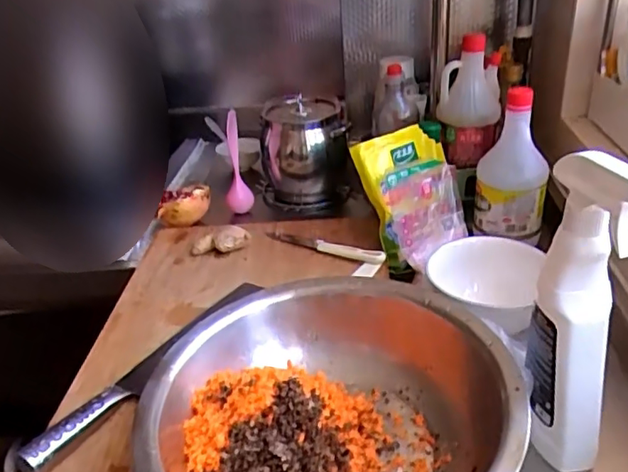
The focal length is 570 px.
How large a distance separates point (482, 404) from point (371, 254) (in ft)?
0.976

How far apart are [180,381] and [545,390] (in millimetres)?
315

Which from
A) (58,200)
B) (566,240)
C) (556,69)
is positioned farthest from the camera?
(556,69)

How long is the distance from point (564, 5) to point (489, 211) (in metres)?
0.345

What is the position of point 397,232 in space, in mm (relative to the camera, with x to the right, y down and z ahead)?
(108, -5, 738)

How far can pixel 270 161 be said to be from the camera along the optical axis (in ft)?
3.065

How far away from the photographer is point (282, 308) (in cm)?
58.0

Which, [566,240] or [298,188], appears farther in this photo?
[298,188]

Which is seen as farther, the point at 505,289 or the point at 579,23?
the point at 579,23

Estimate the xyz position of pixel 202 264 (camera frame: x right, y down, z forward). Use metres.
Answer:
(-0.155, 0.040, 0.797)

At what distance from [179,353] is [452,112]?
0.531m

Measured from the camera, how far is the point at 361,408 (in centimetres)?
53.7

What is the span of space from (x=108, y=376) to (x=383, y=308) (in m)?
0.306

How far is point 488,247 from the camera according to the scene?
0.681 m

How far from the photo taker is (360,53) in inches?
36.19

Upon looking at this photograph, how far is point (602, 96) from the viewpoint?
780 mm

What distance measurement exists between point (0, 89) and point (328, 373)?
2.070ft

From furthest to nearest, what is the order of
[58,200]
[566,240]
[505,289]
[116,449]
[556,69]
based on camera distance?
[556,69]
[58,200]
[505,289]
[116,449]
[566,240]

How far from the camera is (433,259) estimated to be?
2.205ft

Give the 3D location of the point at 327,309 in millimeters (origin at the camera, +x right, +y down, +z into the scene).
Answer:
(14, 75, 578)

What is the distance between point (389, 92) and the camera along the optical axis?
808mm

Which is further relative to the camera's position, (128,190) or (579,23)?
(128,190)

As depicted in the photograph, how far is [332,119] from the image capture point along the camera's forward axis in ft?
2.918
